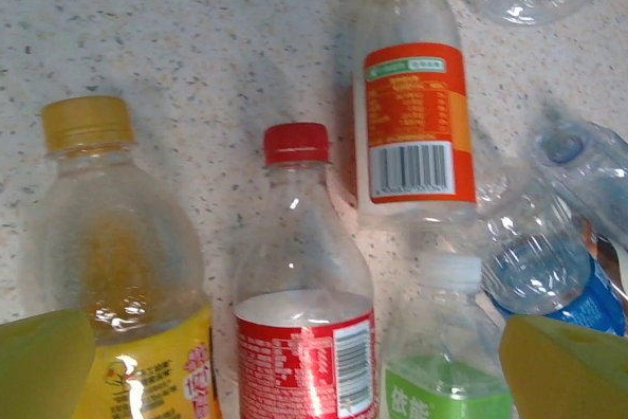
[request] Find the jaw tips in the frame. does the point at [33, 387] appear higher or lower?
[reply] lower
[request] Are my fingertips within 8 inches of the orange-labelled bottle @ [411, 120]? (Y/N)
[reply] Y
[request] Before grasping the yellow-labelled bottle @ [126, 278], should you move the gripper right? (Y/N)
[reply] N
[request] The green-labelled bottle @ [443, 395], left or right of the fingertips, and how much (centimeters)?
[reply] right: 6.9 centimeters
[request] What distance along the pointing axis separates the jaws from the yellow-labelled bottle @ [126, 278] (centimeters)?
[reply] 3.3 centimeters
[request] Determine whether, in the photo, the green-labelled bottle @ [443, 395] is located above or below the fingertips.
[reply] below
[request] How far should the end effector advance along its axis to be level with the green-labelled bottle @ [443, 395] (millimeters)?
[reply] 58 millimeters
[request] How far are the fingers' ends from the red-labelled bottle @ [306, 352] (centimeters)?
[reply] 6.9 centimeters
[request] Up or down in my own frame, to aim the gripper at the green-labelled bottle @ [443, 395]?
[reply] down
